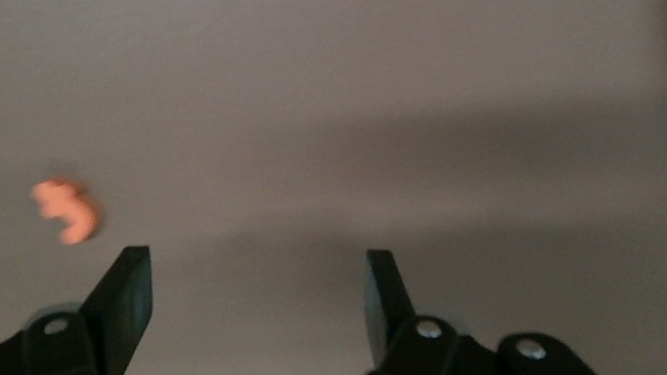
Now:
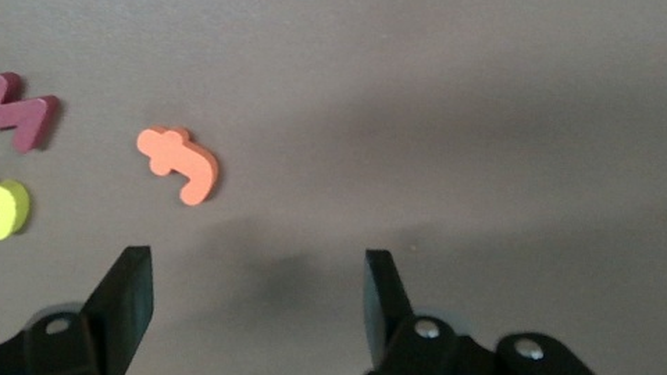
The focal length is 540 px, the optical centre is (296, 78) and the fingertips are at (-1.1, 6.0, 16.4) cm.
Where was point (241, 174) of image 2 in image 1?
[122, 219]
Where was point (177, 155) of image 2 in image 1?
[66, 204]
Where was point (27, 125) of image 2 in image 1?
out of view
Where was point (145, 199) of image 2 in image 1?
[38, 232]
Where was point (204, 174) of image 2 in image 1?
[87, 220]
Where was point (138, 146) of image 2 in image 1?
[34, 195]
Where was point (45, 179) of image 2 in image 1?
out of view
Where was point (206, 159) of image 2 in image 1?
[90, 209]
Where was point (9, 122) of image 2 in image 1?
out of view
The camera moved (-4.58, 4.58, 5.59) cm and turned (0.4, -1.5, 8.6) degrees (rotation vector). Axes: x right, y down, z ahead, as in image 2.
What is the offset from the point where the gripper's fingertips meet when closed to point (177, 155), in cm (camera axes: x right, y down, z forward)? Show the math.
In image 1: (66, 204)
Lens distortion: small
Corrected for the turn = (66, 204) rotated by (-0.4, 1.5, -8.6) degrees = (103, 238)
Shift in y = 238 − 155 = 83 px
Pixels from centre = 238 − 78 = 160 px
Depth = (focal length × move down − pixels from centre × move ahead) / shift = (540 × 4.58 − 160 × 5.59) / 83 = (2473.2 − 894.4) / 83 = 1578.8 / 83 = 19.0 cm
Right of the camera = (x − centre x) × depth / focal length = (177 − 296) × 19.0 / 540 = -4.2 cm
Down from the camera = (y − centre y) × depth / focal length = (155 − 78) × 19.0 / 540 = 2.7 cm
Offset = (right, down, depth) − fingertips = (-4.2, 2.7, 19.0) − (-1.1, 6.0, 16.4) = (-3.1, -3.3, 2.6) cm
Between the fingers? no
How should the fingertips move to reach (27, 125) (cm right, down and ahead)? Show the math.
In image 1: out of view, so can't triangulate
Estimated depth ≈ 19.0 cm
Right of the camera = (x − centre x) × depth / focal length = (27 − 296) × 19.0 / 540 = -9.5 cm
Down from the camera = (y − centre y) × depth / focal length = (125 − 78) × 19.0 / 540 = 1.7 cm
Offset = (right, down, depth) − fingertips = (-9.5, 1.7, 19.0) − (-1.1, 6.0, 16.4) = (-8.4, -4.3, 2.6) cm
Between the fingers? no
